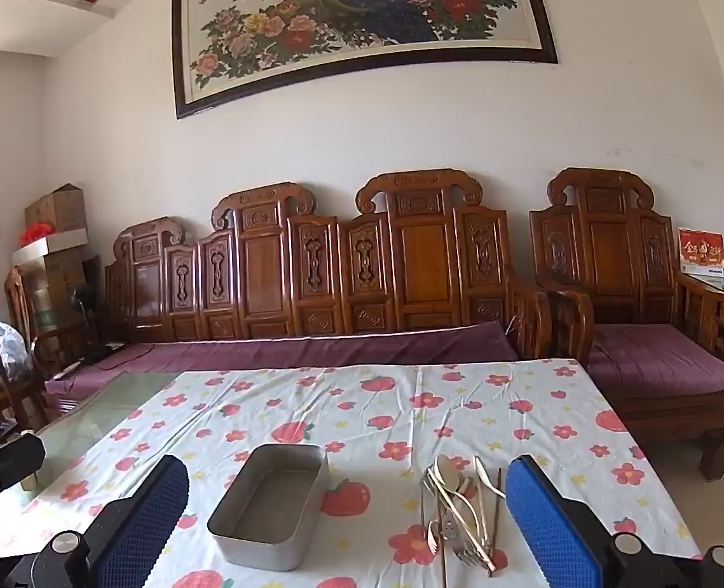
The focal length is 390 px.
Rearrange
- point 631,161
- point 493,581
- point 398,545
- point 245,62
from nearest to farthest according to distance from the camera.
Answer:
1. point 493,581
2. point 398,545
3. point 631,161
4. point 245,62

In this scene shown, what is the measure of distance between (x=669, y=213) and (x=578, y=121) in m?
0.586

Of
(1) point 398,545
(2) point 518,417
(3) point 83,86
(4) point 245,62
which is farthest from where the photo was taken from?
(3) point 83,86

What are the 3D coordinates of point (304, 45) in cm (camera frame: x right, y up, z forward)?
(-24.5, 116.5, 154.0)

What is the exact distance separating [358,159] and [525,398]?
4.099 feet

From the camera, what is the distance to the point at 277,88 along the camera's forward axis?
5.334 feet

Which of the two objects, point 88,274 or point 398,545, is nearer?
point 398,545

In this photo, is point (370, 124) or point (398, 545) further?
point (370, 124)

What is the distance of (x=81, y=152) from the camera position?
6.182 ft

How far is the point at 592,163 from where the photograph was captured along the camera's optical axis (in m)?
1.425

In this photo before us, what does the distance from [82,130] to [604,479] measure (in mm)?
2859

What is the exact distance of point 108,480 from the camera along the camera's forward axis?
1.838 ft

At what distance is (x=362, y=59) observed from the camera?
59.74 inches

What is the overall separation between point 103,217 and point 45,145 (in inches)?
35.68

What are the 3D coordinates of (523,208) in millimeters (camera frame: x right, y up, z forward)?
(675, 378, 1532)

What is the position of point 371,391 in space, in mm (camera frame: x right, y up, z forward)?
(22, -214, 843)

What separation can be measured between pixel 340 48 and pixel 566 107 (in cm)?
100.6

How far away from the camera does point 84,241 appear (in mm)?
1876

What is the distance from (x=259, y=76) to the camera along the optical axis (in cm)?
161.2

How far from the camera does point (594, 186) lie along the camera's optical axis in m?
1.403

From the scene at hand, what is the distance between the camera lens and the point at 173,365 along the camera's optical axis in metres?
1.463

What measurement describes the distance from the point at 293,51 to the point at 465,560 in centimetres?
192.1

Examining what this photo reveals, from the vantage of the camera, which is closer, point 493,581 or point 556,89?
point 493,581
